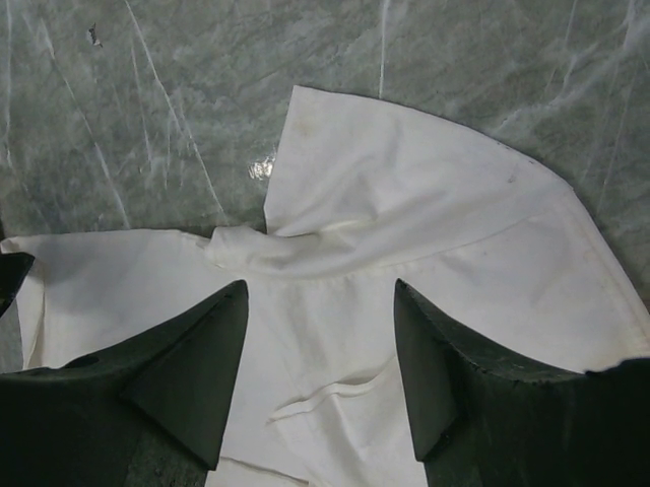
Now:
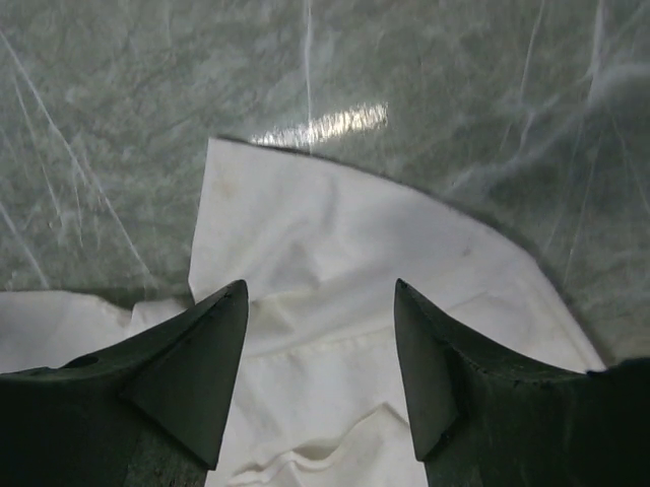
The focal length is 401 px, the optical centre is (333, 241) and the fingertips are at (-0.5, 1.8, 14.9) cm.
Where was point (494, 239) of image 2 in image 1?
[536, 170]
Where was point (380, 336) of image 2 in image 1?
[429, 261]
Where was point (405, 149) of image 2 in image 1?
[462, 93]
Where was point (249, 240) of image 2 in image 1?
[320, 173]
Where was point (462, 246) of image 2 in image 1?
[507, 176]
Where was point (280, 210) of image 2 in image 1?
[349, 147]
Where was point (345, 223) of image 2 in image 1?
[406, 158]
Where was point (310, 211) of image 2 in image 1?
[375, 148]
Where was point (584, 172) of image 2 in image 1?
[618, 110]
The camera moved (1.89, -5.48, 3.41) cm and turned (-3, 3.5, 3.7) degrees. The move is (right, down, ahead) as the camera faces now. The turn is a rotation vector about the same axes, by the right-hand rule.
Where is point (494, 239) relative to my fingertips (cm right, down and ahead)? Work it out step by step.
Same point in image 1: (536, 170)
Lens distortion: small
Corrected for the turn = (536, 170) rotated by (3, -3.5, -3.7) degrees = (503, 138)
Shift in y = 138 - 239 = -101 px
Pixels from centre = 138 - 241 = -103 px
Depth = (focal length * move down - pixels from centre * move ahead) / shift = (401 * (-5.48) - (-103) * 3.41) / (-101) = (-2197.48 - (-351.23)) / (-101) = -1846.25 / (-101) = 18.3 cm
Right of the camera = (x - centre x) * depth / focal length = (494 - 333) * 18.3 / 401 = 7.3 cm
Down from the camera = (y - centre y) * depth / focal length = (239 - 241) * 18.3 / 401 = -0.1 cm
Offset = (right, down, depth) - fingertips = (7.3, -0.1, 18.3) - (-0.5, 1.8, 14.9) = (7.8, -1.9, 3.4) cm
Is that point where the fingertips would close? no
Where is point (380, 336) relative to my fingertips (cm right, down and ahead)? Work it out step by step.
Same point in image 1: (429, 261)
Lens distortion: small
Corrected for the turn = (429, 261) rotated by (3, -3.5, -3.7) degrees = (404, 235)
Shift in y = 235 - 336 = -101 px
Pixels from centre = 235 - 241 = -6 px
Depth = (focal length * move down - pixels from centre * move ahead) / shift = (401 * (-5.48) - (-6) * 3.41) / (-101) = (-2197.48 - (-20.46)) / (-101) = -2177.02 / (-101) = 21.6 cm
Right of the camera = (x - centre x) * depth / focal length = (380 - 333) * 21.6 / 401 = 2.5 cm
Down from the camera = (y - centre y) * depth / focal length = (336 - 241) * 21.6 / 401 = 5.1 cm
Offset = (right, down, depth) - fingertips = (2.5, 5.1, 21.6) - (-0.5, 1.8, 14.9) = (3.0, 3.3, 6.7) cm
Is that point where the fingertips would close? no
